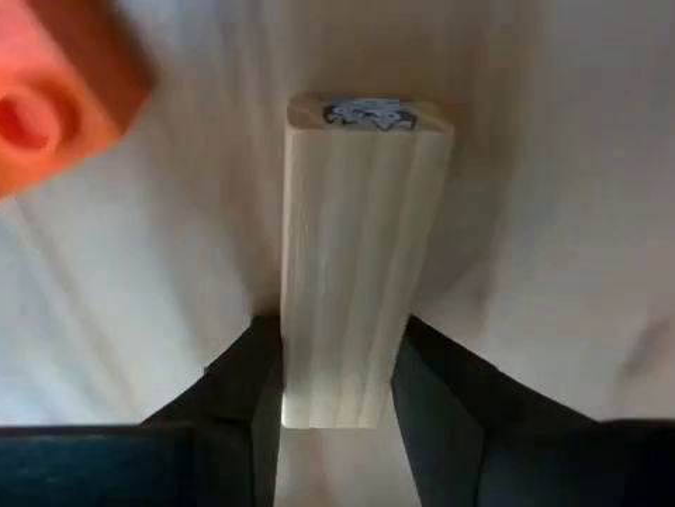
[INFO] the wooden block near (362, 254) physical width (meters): 0.025
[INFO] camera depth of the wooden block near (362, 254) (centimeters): 7.8
